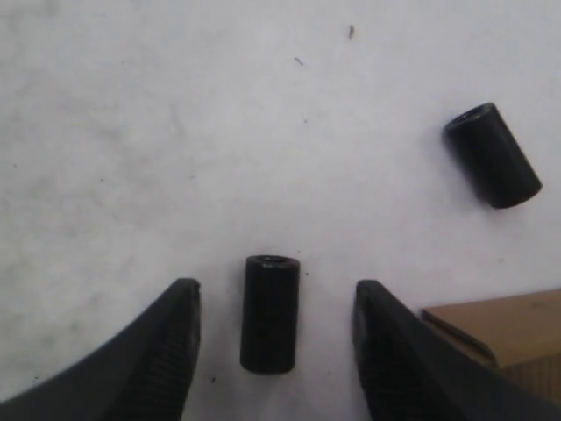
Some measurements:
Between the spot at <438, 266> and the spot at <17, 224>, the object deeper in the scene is the spot at <438, 266>.
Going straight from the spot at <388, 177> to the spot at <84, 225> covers 10.6 cm.
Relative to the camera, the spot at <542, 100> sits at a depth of 16.7 cm.
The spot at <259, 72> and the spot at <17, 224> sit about 9.4 cm from each other.
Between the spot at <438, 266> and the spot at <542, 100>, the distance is 7.6 cm.
